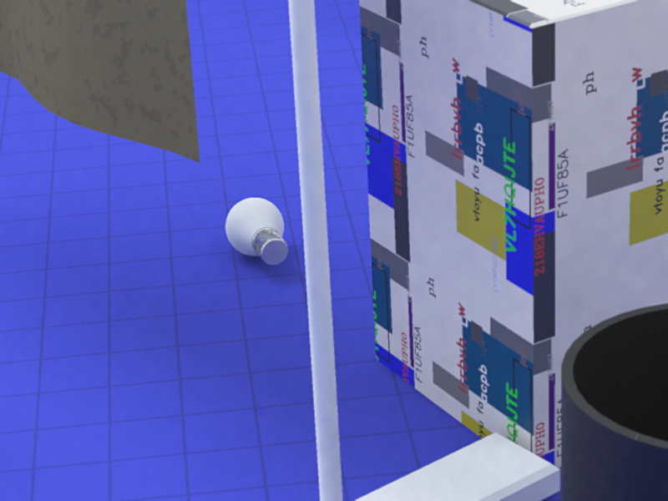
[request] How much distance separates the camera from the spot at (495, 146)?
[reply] ~586 millimetres
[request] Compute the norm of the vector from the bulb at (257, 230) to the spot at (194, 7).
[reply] ~339 millimetres
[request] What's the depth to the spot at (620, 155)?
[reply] ~588 millimetres
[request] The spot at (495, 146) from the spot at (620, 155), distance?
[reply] ~39 millimetres
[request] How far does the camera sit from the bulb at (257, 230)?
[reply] ~762 millimetres
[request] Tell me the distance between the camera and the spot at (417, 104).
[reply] ~621 millimetres
